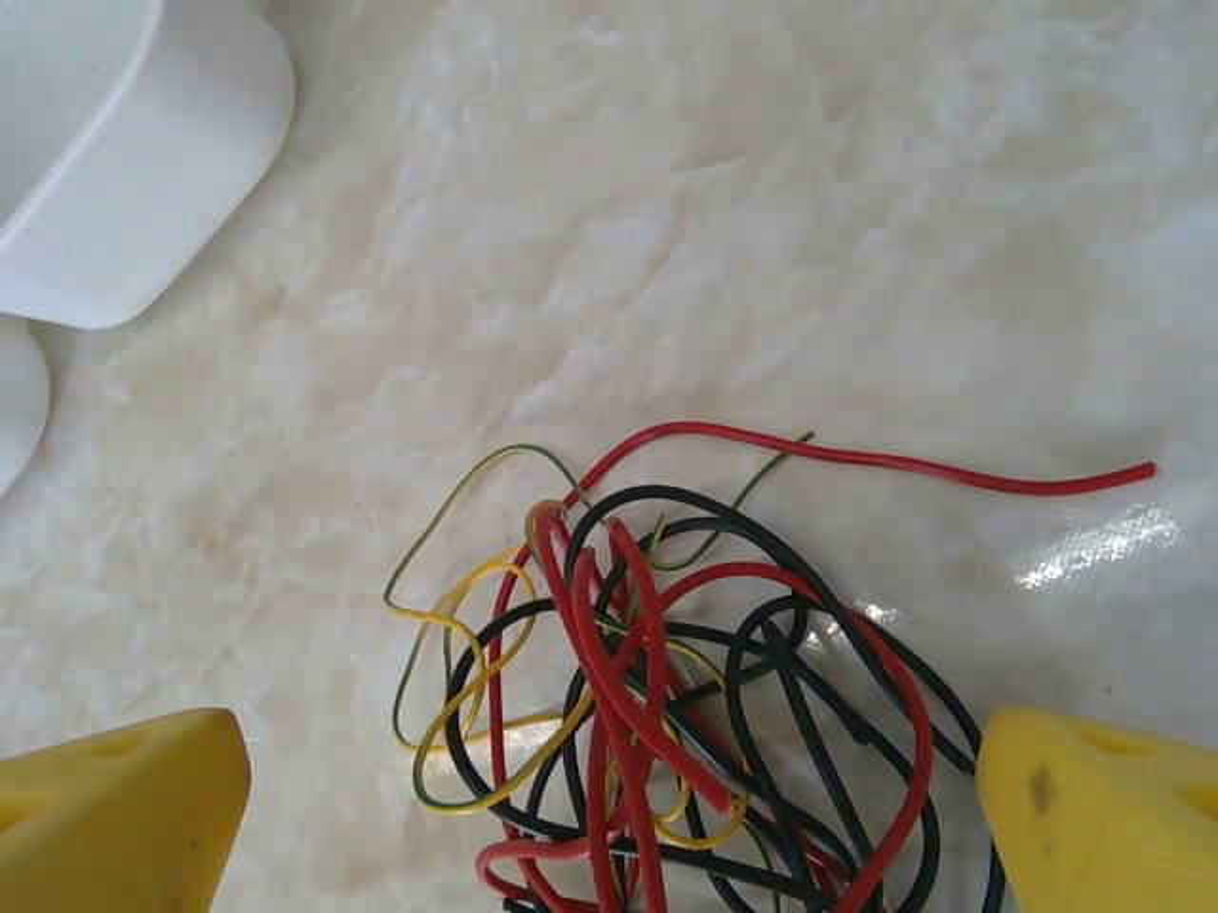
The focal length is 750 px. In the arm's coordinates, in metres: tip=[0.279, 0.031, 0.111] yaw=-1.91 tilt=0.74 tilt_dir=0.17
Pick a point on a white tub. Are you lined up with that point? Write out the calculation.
White tub: at (145, 109)
Going straight down, the gripper lands at: (773, 677)
Error right in the image ≈ -0.171 m
Error up in the image ≈ 0.166 m
Image right, in the arm's axes = (cos(yaw), sin(yaw)) = (cos(-1.91), sin(-1.91)) = (-0.333, -0.943)
Image up, in the arm's axes = (-sin(yaw), cos(yaw)) = (0.943, -0.333)
Move = error right · image right + error up · image up = -0.171 · (-0.333, -0.943) + 0.166 · (0.943, -0.333) = (0.213, 0.106) m
Target = tip + move = (0.279, 0.031) + (0.213, 0.106) = (0.492, 0.137) m
Distance to move = √(0.213² + 0.106²) = 0.238 m
Lined up (within 0.02 m)? 0.238 ≥ 0.02, so no
